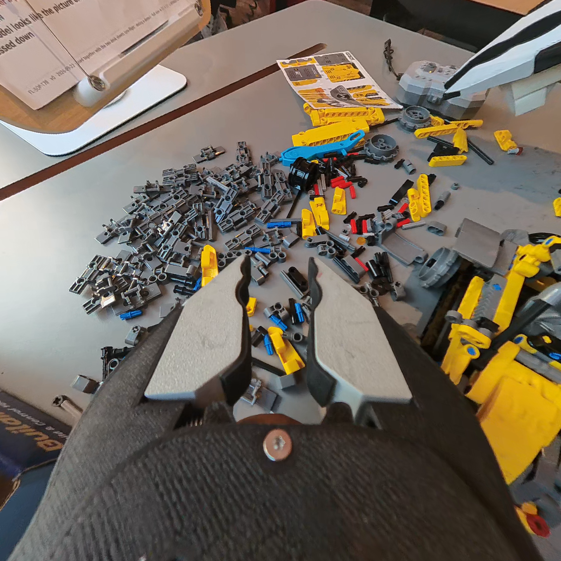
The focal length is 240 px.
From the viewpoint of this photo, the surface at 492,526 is 4 cm away.
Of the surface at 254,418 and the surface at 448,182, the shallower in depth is the surface at 254,418.
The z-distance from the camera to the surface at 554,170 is 27 cm.
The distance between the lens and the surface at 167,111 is 33 cm.
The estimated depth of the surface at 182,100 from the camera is 34 cm.
